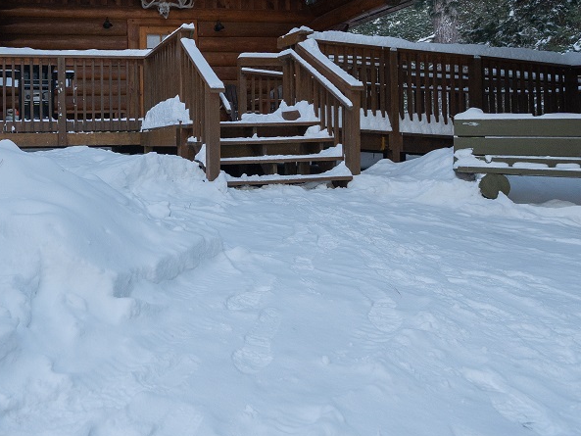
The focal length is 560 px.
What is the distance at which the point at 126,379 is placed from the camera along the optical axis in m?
2.14

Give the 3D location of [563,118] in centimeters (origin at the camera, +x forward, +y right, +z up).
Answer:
(610, 238, 100)

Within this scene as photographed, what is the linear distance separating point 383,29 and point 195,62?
20233 millimetres

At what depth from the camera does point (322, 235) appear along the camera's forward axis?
4.64 metres

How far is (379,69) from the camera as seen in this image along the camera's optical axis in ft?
28.9

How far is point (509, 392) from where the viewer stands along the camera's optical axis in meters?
2.45

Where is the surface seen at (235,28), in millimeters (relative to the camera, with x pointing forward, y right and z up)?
(10753, -1079, 3691)

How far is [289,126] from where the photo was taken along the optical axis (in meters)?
7.37

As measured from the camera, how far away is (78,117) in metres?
8.02

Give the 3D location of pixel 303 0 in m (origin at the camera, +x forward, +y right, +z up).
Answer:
(11.20, 0.20, 4.33)

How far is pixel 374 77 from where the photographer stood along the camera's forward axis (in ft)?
28.8

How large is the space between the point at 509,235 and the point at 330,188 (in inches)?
87.2

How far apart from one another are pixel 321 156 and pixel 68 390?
17.7 ft

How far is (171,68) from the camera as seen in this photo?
712 centimetres

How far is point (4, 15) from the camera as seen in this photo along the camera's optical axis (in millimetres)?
8469
